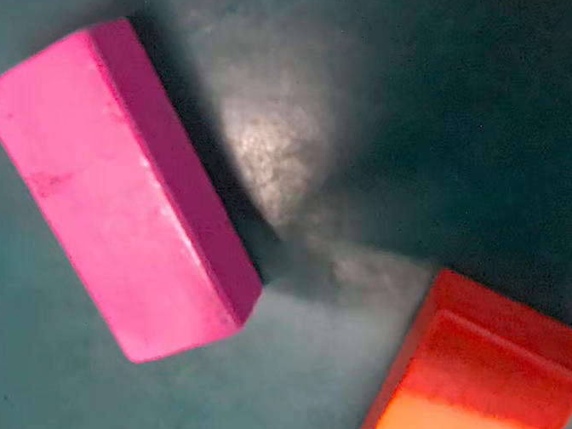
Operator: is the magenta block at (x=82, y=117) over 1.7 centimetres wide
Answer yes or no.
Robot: yes
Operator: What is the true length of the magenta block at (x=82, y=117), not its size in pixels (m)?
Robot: I'd say 0.059 metres.
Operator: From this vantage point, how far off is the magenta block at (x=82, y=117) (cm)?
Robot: Roughly 10.4 centimetres from the viewpoint.
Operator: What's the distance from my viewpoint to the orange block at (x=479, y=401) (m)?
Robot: Estimated at 0.106 metres.
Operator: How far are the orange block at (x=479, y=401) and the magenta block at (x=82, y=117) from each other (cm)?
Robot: The distance is about 8.7 centimetres.
